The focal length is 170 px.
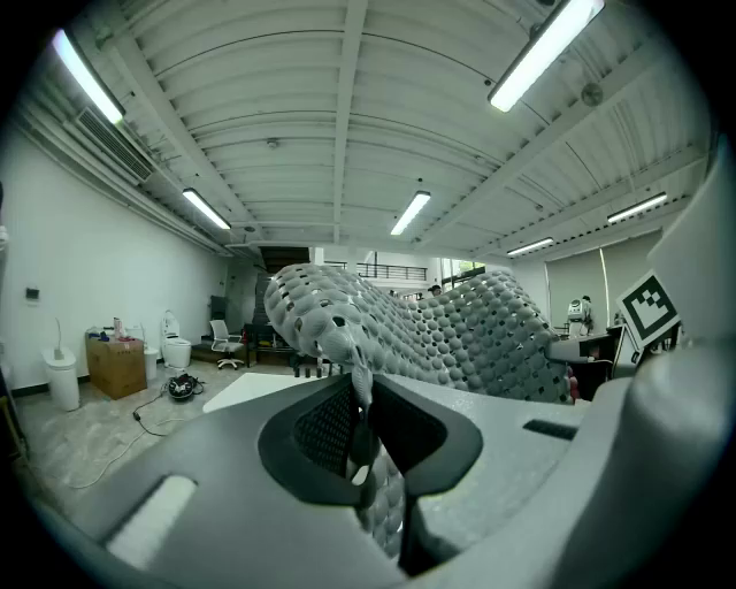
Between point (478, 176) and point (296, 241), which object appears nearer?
point (478, 176)

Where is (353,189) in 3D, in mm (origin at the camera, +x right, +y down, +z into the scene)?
(-192, -1457, 2238)

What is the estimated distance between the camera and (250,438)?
0.215 feet

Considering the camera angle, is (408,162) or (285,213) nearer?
(408,162)

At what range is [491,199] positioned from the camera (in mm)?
2149

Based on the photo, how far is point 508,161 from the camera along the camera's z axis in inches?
54.06

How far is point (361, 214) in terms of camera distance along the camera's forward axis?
292.9 cm

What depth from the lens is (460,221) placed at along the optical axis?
9.692 ft

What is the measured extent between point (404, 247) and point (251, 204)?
3.36 metres

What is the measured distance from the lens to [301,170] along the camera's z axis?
1.82 m

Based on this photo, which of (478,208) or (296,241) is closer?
(478,208)

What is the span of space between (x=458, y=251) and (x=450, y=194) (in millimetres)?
2579

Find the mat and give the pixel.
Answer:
(403, 327)

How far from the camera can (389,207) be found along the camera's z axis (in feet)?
8.79

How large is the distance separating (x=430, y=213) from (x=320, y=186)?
1.86m

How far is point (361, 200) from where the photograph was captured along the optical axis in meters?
2.50

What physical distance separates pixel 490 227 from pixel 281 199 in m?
3.90

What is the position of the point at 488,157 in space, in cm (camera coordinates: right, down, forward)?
(135.2, -152.0, 141.8)
